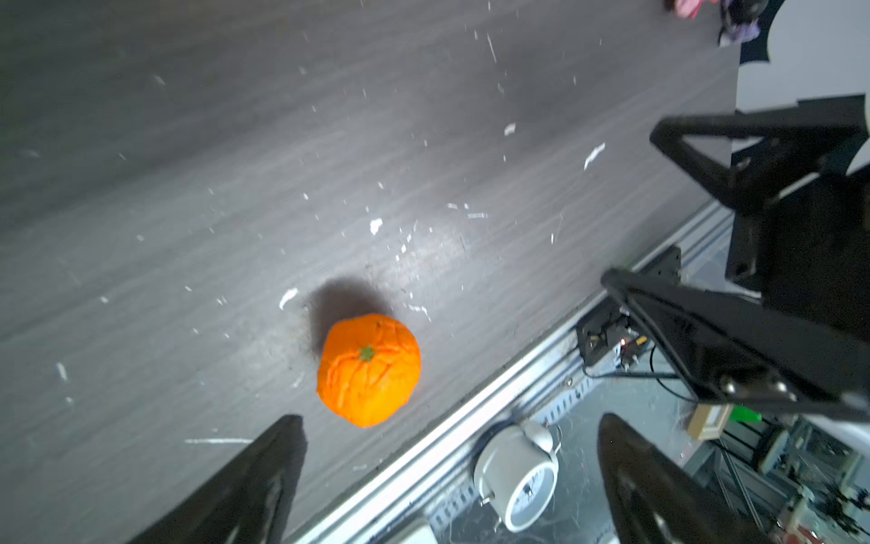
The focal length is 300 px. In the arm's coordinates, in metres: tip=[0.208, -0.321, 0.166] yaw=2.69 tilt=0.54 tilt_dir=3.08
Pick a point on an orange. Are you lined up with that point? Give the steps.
Orange: pixel (369, 361)
Going straight down, the gripper lands at: (344, 285)
Gap right in the image ~ 0.000 m
Gap up in the image ~ -0.025 m
Image right, in the arm's axes = (cos(yaw), sin(yaw)) = (cos(2.69), sin(2.69)) = (-0.900, 0.436)
Image up, in the arm's axes = (-sin(yaw), cos(yaw)) = (-0.436, -0.900)
Move = gap right * image right + gap up * image up = 0.000 * (-0.900, 0.436) + (-0.025) * (-0.436, -0.900) = (0.011, 0.023) m
Target = tip + move = (0.208, -0.321) + (0.011, 0.023) = (0.219, -0.298) m
Length of the move = sqrt(0.011**2 + 0.023**2) = 0.025 m
Lined up (within 0.02 m)? 0.025 >= 0.02, so no
